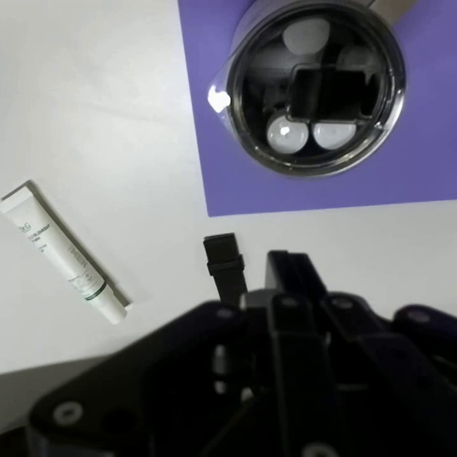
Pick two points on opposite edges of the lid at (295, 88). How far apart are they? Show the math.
True size ~ 8.3 cm
Edges: (225, 88), (405, 88)
Size in pixels = 405 - 225 = 180 px
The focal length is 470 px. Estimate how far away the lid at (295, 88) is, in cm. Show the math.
Distance = focal length * true size / size in pixels = 470 * 8.3 / 180 = 21.7 cm
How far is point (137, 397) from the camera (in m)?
0.090
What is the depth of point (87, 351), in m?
0.462
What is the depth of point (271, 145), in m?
0.240
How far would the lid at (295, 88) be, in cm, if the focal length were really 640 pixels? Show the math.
Distance = focal length * true size / size in pixels = 640 * 8.3 / 180 = 29.5 cm
